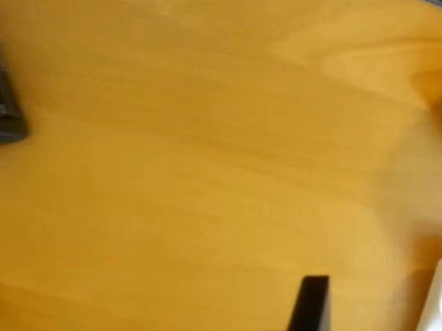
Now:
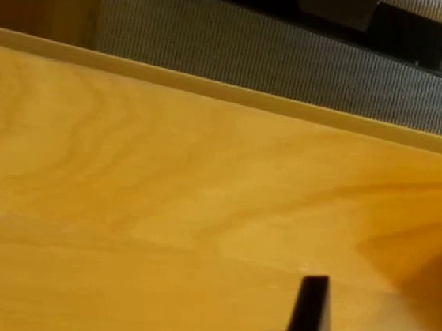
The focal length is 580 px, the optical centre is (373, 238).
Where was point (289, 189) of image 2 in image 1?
[370, 33]
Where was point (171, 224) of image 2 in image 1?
[294, 47]
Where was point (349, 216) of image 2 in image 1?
[405, 55]
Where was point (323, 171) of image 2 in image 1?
[393, 23]
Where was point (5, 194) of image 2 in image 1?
[192, 13]
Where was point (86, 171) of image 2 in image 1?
[244, 4]
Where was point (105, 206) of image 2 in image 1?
[254, 29]
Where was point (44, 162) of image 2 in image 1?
out of view
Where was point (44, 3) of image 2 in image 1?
out of view
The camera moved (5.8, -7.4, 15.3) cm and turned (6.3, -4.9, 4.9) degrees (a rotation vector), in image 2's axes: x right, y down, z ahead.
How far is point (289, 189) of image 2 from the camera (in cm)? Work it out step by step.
Same point in image 1: (370, 33)
Lens distortion: small
With the camera's turn undone = (370, 33) rotated by (-6.3, 4.9, -4.9) degrees = (405, 101)
Disparity in x = 405 - 289 = 116 px
Pixels from centre = 405 - 373 = 32 px
Depth = (focal length * move right - pixels from centre * move ahead) / disparity = (580 * 5.8 - 32 * 15.3) / 116 = (3364 - 489.6) / 116 = 2874.4 / 116 = 24.8 cm
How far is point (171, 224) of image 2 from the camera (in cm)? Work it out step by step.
Same point in image 1: (294, 47)
Lens distortion: small
With the camera's turn undone = (294, 47) rotated by (-6.3, 4.9, -4.9) degrees = (333, 122)
Disparity in x = 333 - 171 = 162 px
Pixels from centre = 333 - 373 = -40 px
Depth = (focal length * move right - pixels from centre * move ahead) / disparity = (580 * 5.8 - (-40) * 15.3) / 162 = (3364 - (-612)) / 162 = 3976 / 162 = 24.5 cm
